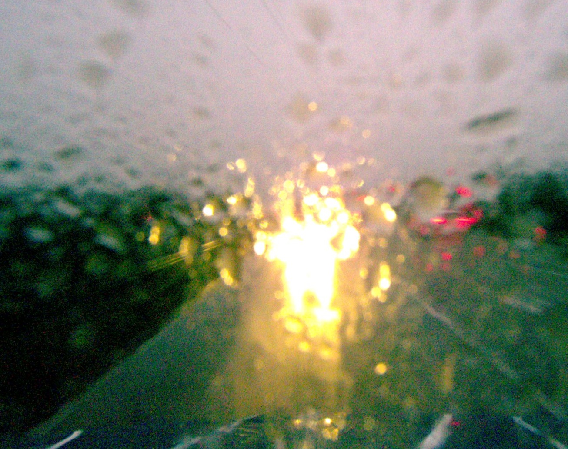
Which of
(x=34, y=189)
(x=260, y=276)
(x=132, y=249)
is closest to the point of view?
(x=260, y=276)

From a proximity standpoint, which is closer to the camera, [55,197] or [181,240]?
[181,240]

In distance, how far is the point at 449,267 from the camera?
10.6 meters

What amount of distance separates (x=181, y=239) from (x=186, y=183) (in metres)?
8.15

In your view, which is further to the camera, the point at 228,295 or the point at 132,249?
the point at 132,249

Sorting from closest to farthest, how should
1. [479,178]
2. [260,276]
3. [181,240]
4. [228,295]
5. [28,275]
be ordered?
[228,295] < [28,275] < [260,276] < [181,240] < [479,178]

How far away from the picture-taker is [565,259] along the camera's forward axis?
36.9 ft

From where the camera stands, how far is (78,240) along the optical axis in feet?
35.0

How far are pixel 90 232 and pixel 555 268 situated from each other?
13745mm

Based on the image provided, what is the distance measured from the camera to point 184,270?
11.1 m

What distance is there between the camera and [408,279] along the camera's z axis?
9.04 meters

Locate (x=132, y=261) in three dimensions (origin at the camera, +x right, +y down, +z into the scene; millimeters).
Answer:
(-5202, 1282, 14266)

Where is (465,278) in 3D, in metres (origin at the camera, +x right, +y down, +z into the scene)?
(4.29, 1.26, 9.05)

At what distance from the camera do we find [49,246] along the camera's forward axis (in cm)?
928

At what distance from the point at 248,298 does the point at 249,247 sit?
33.7 feet

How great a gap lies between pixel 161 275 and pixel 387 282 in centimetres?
492

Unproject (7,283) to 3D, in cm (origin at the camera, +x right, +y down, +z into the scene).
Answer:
(-518, 111, 795)

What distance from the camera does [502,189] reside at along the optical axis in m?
53.1

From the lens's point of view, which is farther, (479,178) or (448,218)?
(479,178)

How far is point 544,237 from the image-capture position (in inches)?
669

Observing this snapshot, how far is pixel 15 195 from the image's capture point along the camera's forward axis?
46.7 metres

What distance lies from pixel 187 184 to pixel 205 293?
18.8 metres

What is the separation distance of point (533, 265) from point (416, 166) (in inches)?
386
